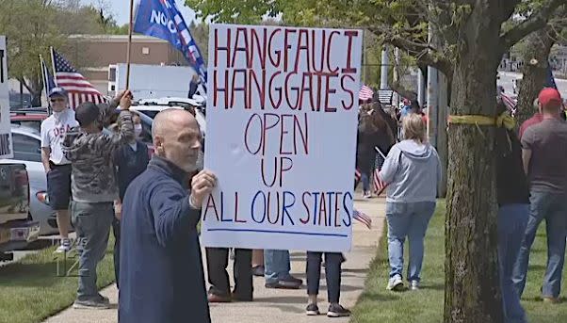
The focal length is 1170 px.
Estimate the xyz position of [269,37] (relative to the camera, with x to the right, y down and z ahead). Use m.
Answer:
(-0.07, -0.61, 5.74)

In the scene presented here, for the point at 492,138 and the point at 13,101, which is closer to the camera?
the point at 492,138

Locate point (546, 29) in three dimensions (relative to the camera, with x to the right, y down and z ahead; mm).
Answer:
(2534, -1269, 11258)

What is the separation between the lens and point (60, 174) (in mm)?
12055

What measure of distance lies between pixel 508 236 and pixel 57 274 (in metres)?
4.85

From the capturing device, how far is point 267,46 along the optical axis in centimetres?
575

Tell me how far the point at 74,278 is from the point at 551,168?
467cm

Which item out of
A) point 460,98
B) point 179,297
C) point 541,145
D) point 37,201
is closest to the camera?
point 179,297

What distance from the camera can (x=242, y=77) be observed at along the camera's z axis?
223 inches

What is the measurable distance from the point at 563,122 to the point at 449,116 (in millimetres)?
2304

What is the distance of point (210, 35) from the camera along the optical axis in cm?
567

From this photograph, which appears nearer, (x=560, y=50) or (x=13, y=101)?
(x=560, y=50)

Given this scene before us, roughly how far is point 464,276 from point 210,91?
2.80 meters

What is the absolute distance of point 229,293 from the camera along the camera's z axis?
1019 centimetres

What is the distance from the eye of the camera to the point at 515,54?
20375mm

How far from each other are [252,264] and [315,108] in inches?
240

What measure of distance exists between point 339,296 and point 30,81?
47975mm

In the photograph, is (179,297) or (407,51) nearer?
(179,297)

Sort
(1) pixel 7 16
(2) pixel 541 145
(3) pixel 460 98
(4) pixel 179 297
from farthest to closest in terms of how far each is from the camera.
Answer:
1. (1) pixel 7 16
2. (2) pixel 541 145
3. (3) pixel 460 98
4. (4) pixel 179 297

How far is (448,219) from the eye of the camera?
7723 millimetres

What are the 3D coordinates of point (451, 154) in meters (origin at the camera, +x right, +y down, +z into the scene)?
(1.11, -0.04, 7.69)

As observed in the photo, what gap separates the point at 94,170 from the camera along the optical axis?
32.6 feet

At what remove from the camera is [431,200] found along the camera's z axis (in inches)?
419
